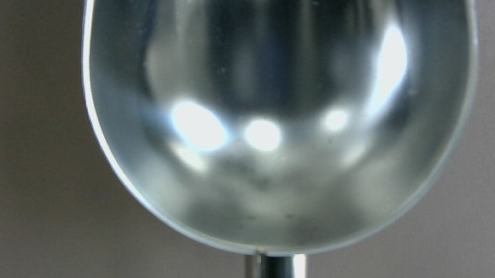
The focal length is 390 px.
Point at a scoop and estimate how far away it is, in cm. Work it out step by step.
Location: (280, 78)
Opposite edges: (96, 133), (459, 133)
Span in pixels = 459 − 96 = 363 px
Actual span ≈ 10.7 cm
Depth = focal length × actual span / span in pixels = 390 × 10.7 / 363 = 11.5 cm
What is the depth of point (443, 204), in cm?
16.8
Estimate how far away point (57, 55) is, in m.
0.140
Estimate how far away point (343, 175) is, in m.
0.117
